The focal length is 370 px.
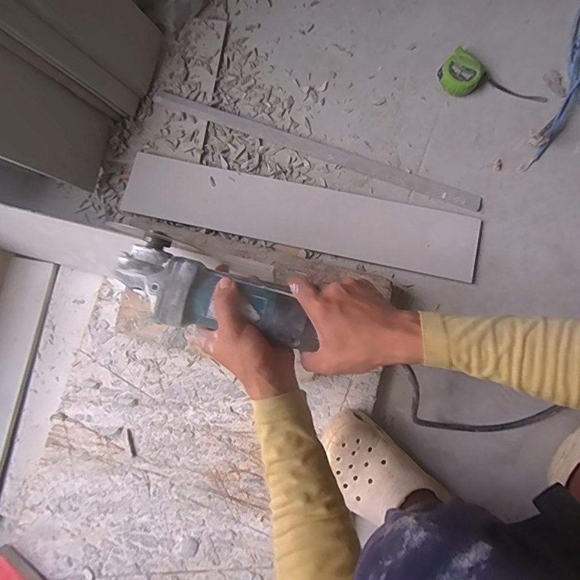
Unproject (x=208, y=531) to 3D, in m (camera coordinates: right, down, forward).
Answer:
(-0.120, 0.357, 0.581)

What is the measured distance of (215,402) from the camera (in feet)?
1.930

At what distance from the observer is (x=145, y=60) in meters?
0.646

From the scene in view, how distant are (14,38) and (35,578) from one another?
2.512 ft

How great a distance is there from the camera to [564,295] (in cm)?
57.1

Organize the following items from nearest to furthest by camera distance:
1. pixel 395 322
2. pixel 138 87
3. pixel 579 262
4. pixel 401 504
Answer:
1. pixel 395 322
2. pixel 401 504
3. pixel 579 262
4. pixel 138 87

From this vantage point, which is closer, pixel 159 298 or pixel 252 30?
pixel 159 298

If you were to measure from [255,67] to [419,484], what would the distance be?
729mm

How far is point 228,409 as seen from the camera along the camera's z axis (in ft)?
1.921

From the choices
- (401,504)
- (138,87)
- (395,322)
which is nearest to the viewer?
(395,322)

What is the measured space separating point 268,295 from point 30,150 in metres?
0.471

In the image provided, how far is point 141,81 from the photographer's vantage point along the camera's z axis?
2.143ft

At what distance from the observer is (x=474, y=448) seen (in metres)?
0.574

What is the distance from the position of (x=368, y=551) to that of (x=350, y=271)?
1.180 feet

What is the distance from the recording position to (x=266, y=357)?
1.219ft

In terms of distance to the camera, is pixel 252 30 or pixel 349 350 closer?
pixel 349 350

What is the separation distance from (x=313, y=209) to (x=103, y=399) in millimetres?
449

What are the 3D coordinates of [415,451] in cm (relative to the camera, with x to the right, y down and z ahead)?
(19.2, 24.3, 56.8)

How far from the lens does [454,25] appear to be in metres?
0.625

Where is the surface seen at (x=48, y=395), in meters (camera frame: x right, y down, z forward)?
(-0.390, 0.168, 0.633)

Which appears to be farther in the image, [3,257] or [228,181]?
[3,257]

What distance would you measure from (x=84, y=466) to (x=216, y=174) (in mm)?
501

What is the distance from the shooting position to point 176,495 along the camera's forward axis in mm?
586
